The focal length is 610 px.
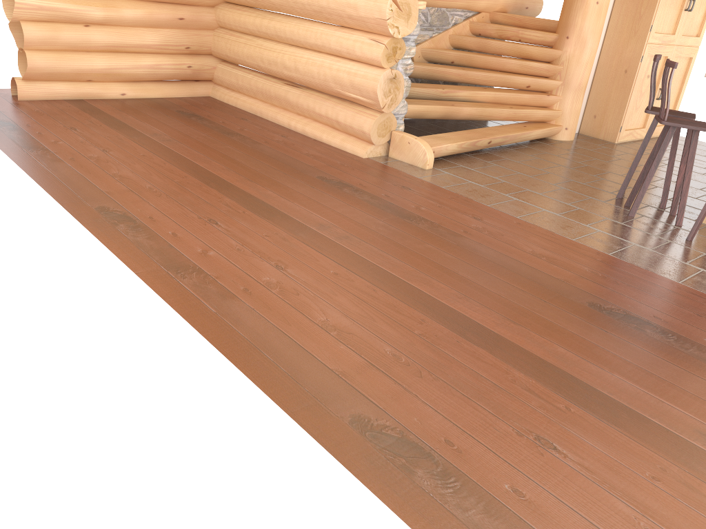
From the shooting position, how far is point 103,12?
6877mm

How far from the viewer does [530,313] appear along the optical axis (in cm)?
352

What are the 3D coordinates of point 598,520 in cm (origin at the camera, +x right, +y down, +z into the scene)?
(86, 90, 214)

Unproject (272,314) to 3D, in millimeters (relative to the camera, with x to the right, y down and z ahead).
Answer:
(-416, 259, 3165)

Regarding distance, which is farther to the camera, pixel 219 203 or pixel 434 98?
pixel 434 98

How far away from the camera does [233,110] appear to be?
24.7ft

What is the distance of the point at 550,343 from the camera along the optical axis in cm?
323

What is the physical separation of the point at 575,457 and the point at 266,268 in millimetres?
2000

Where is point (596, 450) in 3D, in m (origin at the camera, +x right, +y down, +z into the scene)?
(0.99, 0.76, 2.48)

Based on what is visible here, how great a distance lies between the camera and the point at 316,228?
14.2 feet

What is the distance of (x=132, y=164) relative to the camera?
5130 mm

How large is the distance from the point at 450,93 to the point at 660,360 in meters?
4.92

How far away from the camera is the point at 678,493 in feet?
7.58

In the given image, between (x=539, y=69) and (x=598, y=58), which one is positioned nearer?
(x=539, y=69)

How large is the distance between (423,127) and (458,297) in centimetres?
476

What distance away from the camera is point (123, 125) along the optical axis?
6.25 m

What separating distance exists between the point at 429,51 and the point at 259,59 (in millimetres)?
2233

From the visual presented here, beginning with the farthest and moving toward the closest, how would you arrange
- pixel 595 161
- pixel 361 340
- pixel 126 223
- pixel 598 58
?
pixel 598 58, pixel 595 161, pixel 126 223, pixel 361 340

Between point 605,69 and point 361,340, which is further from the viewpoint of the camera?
point 605,69

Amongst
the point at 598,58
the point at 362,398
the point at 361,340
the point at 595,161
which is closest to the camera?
the point at 362,398

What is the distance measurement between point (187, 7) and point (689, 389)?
6973mm

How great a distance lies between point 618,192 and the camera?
6.14 metres

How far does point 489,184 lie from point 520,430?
3659mm
